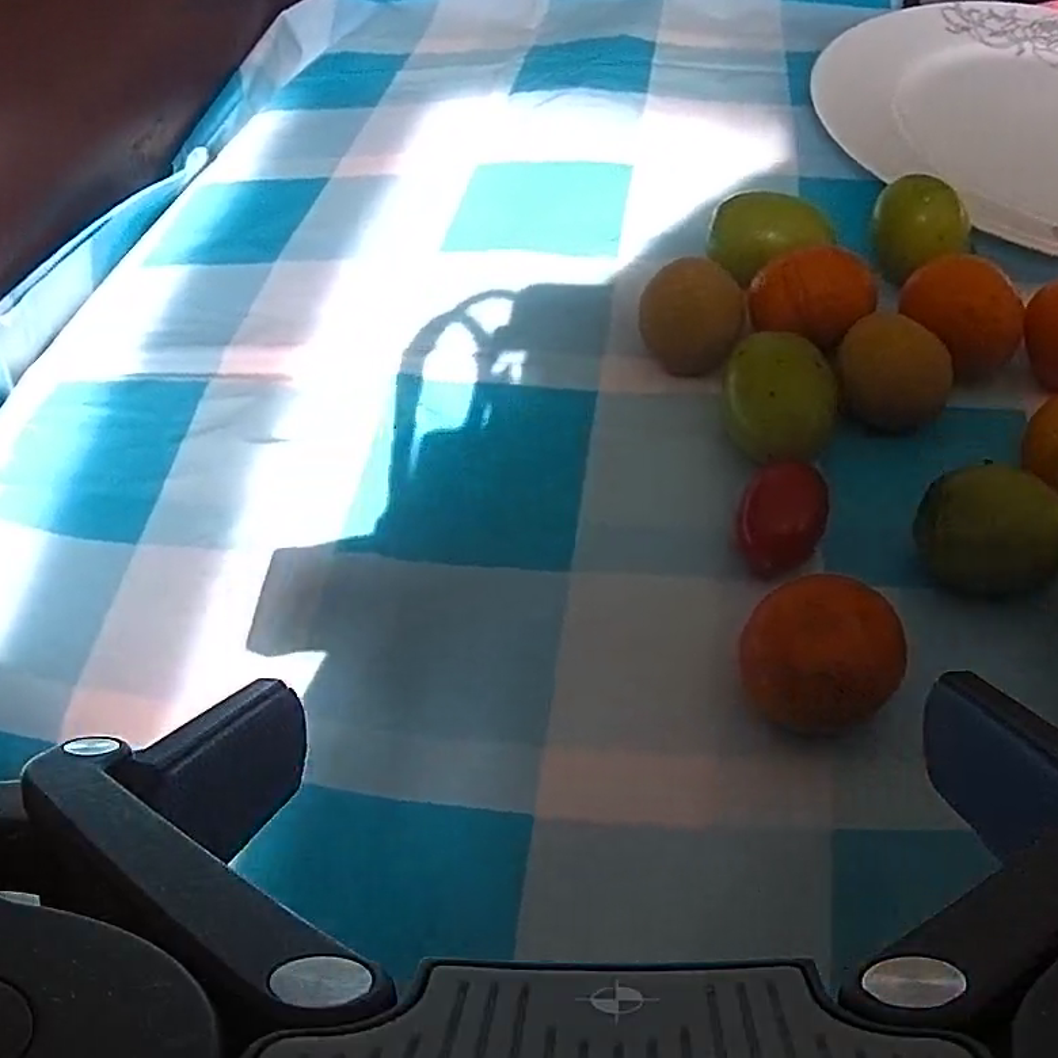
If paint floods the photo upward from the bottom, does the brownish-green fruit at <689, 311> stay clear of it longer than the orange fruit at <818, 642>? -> yes
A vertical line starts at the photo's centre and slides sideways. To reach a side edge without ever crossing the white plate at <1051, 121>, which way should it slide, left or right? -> left
